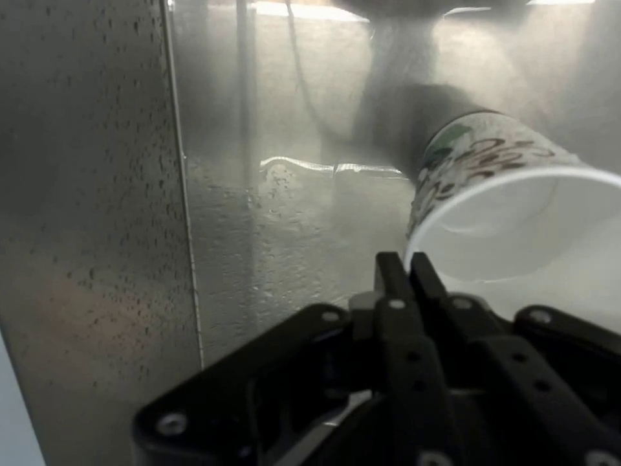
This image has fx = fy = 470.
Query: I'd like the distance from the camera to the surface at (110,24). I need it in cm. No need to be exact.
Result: 18 cm
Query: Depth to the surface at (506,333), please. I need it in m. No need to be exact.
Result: 0.11 m
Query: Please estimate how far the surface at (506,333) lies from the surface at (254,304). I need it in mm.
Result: 213 mm
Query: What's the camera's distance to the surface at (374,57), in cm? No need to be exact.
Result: 23 cm
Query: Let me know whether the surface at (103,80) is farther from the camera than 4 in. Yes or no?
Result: yes
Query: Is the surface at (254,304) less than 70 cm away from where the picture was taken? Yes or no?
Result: yes
